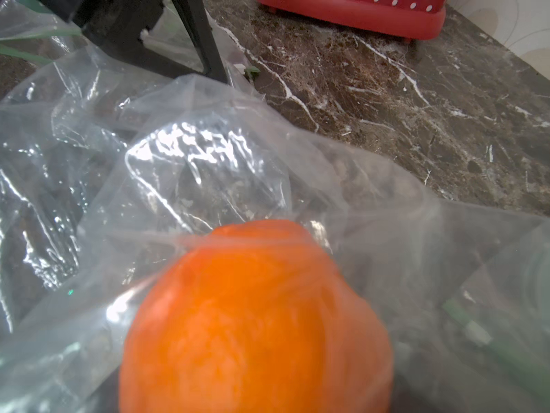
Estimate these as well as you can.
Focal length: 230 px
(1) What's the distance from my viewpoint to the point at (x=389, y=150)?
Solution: about 0.268 metres
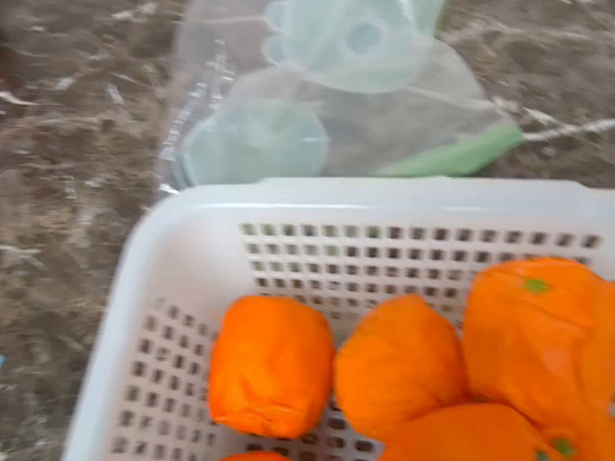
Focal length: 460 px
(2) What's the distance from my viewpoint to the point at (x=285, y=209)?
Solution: about 0.220 metres
